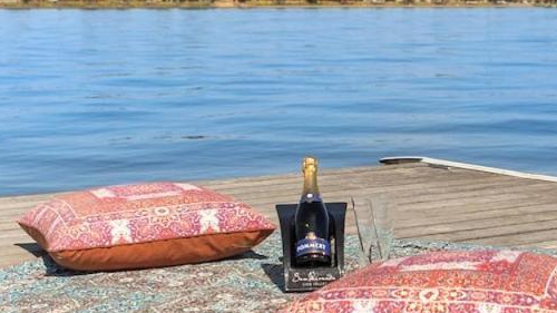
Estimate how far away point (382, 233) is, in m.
4.617
